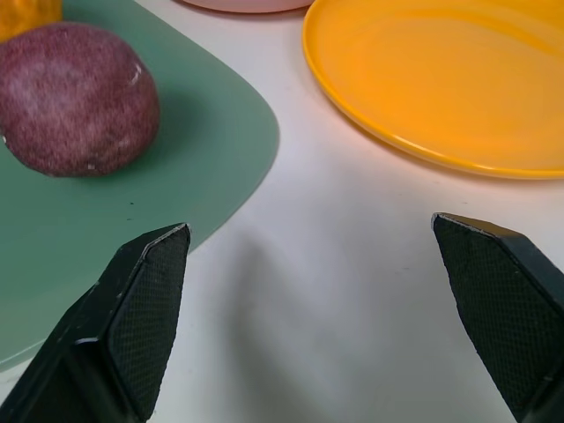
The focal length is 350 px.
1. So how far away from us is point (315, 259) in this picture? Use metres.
Somewhere near 0.148 metres.
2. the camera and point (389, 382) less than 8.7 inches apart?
Yes
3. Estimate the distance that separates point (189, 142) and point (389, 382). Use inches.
Estimated: 5.6 inches.
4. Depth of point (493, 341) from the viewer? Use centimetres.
7.4 centimetres or so.
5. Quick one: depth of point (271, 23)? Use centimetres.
It's 25.5 centimetres away.
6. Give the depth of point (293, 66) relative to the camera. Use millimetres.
It's roughly 224 millimetres from the lens.
